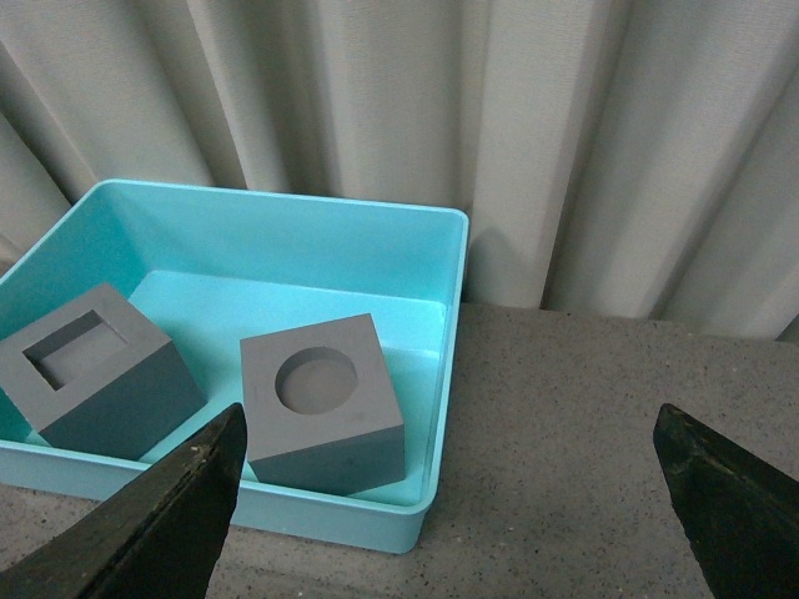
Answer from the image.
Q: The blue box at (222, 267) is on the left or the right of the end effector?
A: Left
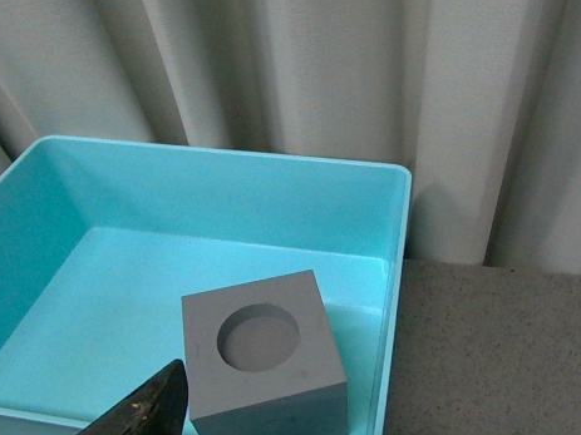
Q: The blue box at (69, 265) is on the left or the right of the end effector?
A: Left
